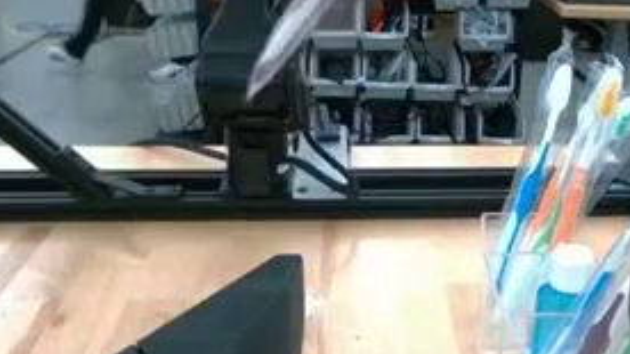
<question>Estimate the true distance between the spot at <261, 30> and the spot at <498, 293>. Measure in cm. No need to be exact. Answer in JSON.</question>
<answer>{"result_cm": 29}</answer>
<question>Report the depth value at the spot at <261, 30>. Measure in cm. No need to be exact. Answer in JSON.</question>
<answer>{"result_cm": 61}</answer>
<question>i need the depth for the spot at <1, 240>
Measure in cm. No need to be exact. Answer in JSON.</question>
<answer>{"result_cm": 65}</answer>
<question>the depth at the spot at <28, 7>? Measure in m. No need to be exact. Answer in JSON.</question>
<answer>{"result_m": 4.80}</answer>
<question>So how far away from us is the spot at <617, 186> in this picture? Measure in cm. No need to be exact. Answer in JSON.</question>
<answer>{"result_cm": 67}</answer>
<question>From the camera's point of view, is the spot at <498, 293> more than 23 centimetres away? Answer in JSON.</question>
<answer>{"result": true}</answer>
